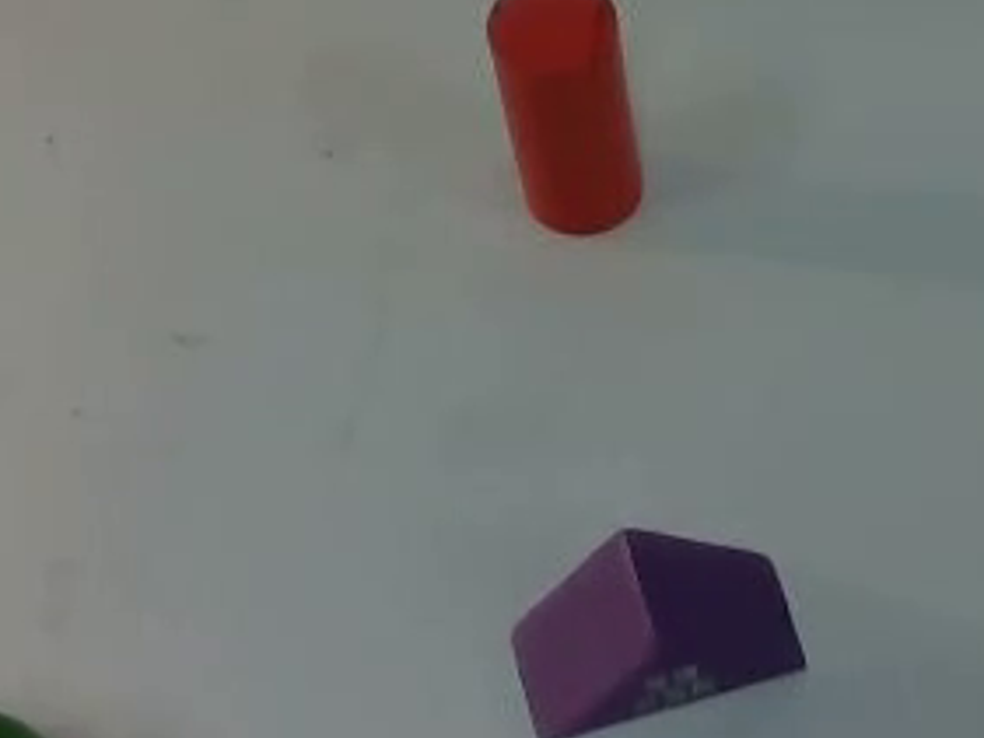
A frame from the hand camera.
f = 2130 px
1. i wonder if the block near (663, 620) is wider than 8cm
(Y/N)
N.
2. From where this photo was taken, how far away is the block near (663, 620), in centimetres? Digits only.
42.3
3. What does the block near (663, 620) measure lengthwise, in centimetres? Digits only.
5.9
